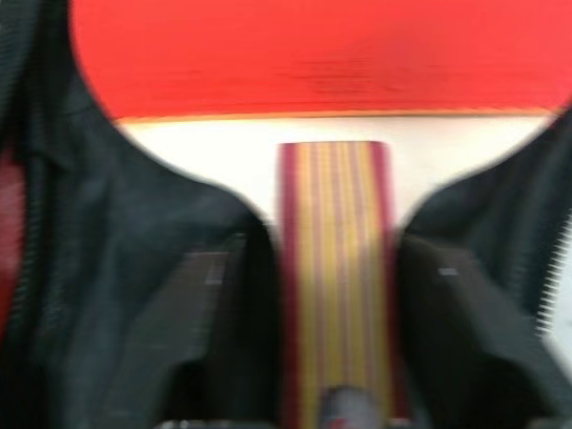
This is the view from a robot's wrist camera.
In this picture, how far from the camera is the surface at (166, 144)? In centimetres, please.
9.8 cm

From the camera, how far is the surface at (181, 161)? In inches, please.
3.8 in

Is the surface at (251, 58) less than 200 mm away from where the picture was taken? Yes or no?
yes

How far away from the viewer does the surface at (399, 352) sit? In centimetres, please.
8.5 cm

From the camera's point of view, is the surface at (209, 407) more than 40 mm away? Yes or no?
yes

